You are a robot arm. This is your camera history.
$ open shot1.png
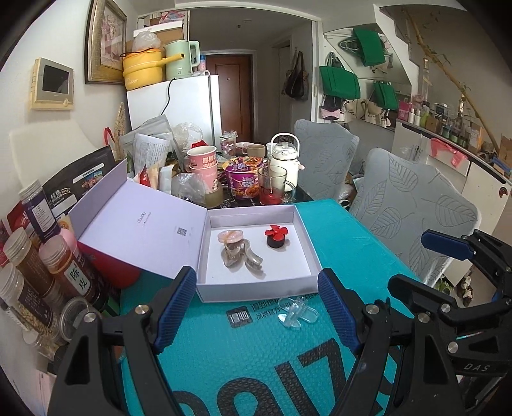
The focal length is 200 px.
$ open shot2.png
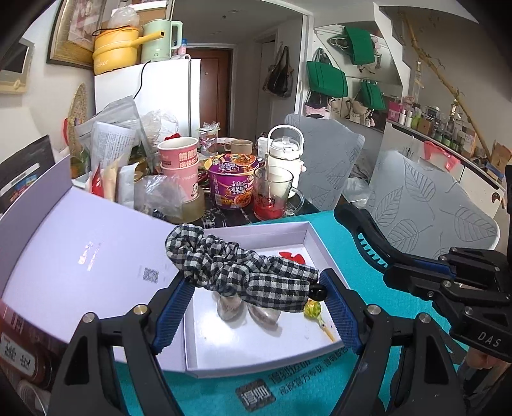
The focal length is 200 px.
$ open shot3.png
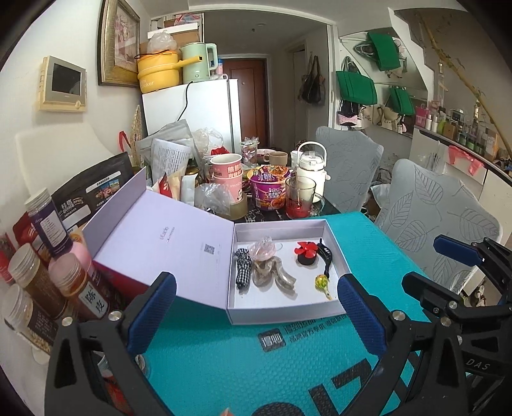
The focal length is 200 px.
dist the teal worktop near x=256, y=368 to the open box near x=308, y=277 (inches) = 8.3
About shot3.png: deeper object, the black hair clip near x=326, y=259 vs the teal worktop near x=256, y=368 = black hair clip
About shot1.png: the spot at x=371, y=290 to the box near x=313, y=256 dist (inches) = 5.9
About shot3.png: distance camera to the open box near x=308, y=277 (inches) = 15.0
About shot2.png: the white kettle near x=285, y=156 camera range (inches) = 18.5
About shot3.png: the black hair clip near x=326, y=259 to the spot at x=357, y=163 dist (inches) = 21.6
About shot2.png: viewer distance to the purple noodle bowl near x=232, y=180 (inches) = 16.9
